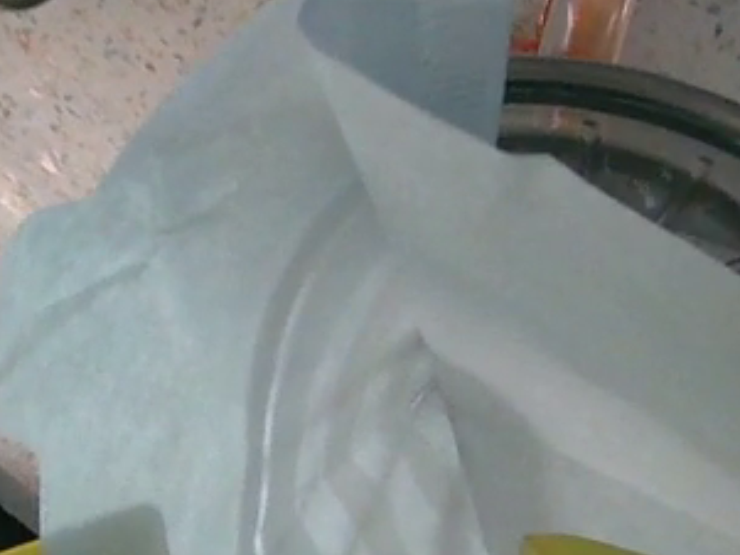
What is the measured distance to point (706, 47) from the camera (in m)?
0.248

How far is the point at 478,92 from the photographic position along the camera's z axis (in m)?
0.099

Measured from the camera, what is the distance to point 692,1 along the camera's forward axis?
0.805ft

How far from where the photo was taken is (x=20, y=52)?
26.8cm

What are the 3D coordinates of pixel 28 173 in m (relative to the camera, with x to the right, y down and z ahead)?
(-0.101, -0.031, 0.276)

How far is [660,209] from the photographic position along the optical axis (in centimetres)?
11.1

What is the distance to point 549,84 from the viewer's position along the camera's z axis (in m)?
0.098

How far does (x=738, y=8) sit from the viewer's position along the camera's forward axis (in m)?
0.245

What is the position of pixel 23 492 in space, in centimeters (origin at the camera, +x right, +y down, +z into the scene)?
(-11.0, 6.8, 30.2)

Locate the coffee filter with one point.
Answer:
[490,367]

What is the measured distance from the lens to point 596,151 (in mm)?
105
